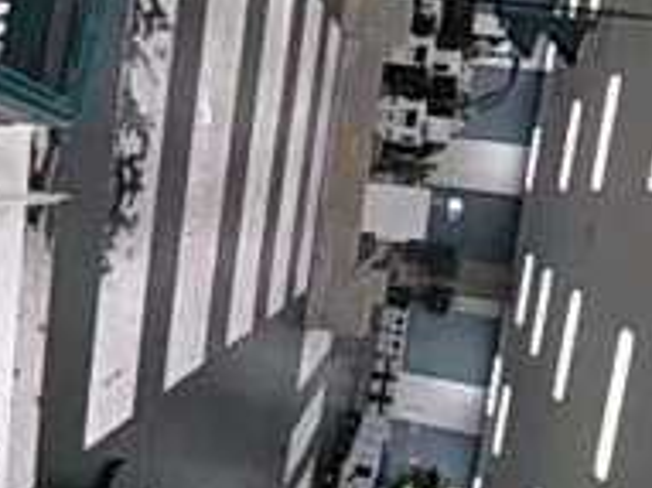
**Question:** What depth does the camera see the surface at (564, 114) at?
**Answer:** 1137.6 cm

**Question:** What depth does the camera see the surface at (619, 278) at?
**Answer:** 686.8 cm

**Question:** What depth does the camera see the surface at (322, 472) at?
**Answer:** 1014.6 cm

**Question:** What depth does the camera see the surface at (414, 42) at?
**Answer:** 891.0 cm

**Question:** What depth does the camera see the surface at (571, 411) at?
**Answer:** 776.2 cm

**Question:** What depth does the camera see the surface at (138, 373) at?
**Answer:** 287.8 cm

